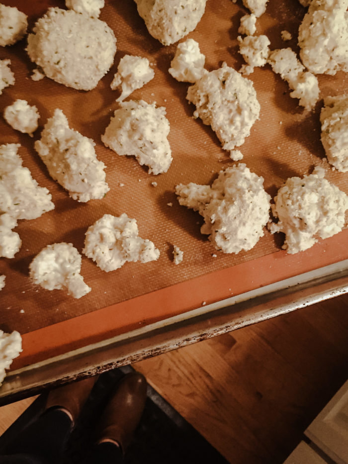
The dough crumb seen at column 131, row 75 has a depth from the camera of 220 millimeters.
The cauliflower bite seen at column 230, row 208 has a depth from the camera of 216 millimeters.
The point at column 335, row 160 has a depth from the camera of 238 millimeters.
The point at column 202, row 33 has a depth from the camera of 235 millimeters.
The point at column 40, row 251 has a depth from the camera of 222 millimeters.
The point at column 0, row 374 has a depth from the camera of 209 millimeters.
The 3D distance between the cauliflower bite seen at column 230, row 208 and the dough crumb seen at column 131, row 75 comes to 103 millimeters.
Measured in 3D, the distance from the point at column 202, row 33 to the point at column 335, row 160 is 123 millimeters.
